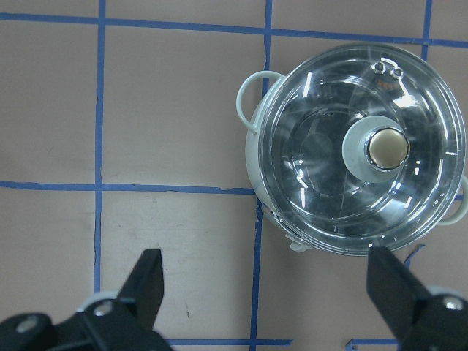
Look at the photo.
Prompt: Aligning with the lid at 361,156. Lateral correction? Vertical correction? Report lengths in centimeters.
Response: The offset is 10.4 centimeters right and 1.8 centimeters up.

Prompt: Tell me the distance between the camera and the lid at 361,156. Report lengths in centimeters.
Response: Maybe 33.6 centimeters.

